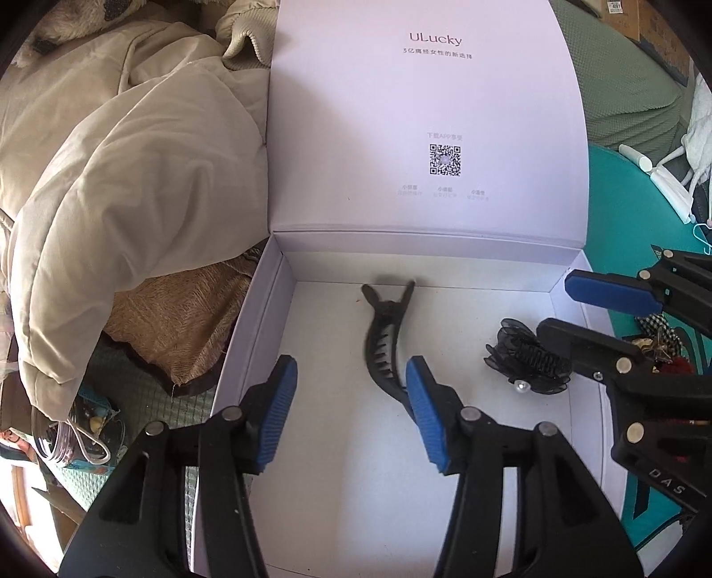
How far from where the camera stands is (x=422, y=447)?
0.469 feet

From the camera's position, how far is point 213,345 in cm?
17.6

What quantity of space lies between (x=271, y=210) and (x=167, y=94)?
0.104 metres

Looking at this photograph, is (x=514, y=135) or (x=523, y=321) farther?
(x=523, y=321)

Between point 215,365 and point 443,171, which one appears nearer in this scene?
point 443,171

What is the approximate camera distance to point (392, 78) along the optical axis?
133mm

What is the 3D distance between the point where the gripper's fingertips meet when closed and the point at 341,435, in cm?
6.2

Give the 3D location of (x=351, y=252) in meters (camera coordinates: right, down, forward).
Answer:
(0.000, -0.023, 0.184)

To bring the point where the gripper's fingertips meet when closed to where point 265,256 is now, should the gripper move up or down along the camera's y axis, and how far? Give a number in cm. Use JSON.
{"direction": "up", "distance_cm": 5.4}

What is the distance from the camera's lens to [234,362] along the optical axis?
135 millimetres

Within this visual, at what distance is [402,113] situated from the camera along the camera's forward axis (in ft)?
0.460

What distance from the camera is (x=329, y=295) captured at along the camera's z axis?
210 millimetres

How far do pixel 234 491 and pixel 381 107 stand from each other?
0.189m

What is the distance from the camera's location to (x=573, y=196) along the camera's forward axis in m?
0.134

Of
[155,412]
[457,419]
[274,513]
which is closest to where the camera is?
[457,419]

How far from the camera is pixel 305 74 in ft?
0.458

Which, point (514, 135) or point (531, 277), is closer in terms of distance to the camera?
point (514, 135)

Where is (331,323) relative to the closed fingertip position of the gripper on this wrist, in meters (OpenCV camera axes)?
(-0.014, -0.009, 0.066)

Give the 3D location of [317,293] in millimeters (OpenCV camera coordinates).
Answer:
(-27, 5, 212)

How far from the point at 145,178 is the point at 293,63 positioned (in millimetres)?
131

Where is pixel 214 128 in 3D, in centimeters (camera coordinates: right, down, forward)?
(-6.8, -7.9, 10.7)

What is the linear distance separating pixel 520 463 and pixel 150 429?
117mm

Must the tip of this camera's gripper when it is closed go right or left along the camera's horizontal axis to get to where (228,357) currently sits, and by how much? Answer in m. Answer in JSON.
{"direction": "left", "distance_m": 0.065}

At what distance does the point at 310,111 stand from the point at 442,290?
15.9 cm

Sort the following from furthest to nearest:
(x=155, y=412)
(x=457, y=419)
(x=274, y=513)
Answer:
(x=155, y=412), (x=274, y=513), (x=457, y=419)

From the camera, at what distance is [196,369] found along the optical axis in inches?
6.53

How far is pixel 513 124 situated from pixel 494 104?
0.017 metres
